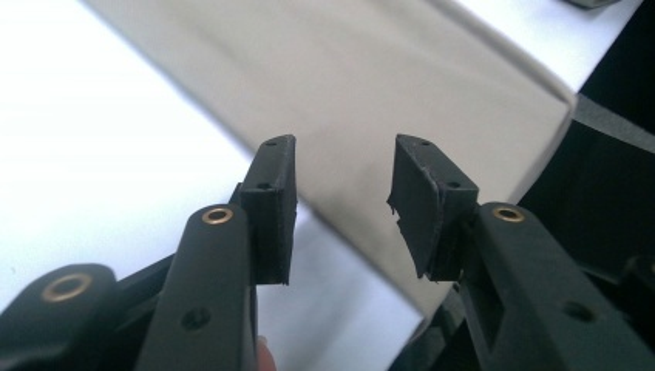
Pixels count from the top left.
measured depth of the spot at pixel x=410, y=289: 11 centimetres.
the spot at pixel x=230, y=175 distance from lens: 12 centimetres.
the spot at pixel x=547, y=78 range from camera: 18 centimetres.
